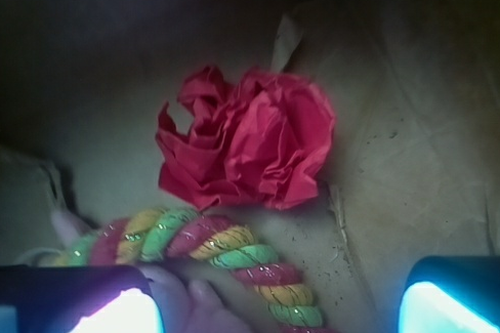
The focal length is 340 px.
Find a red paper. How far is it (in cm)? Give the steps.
Location: (256, 143)
Endpoints: (157, 134), (330, 147)
Size in the image = √((330 − 157)² + (147 − 134)²) = 173 px
True size ≈ 5.3 cm
Distance from the camera = focal length × true size / size in the image = 340 × 5.3 / 173 = 10.4 cm
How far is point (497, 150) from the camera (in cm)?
13.2
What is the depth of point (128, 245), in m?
0.11
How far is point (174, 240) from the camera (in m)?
0.12
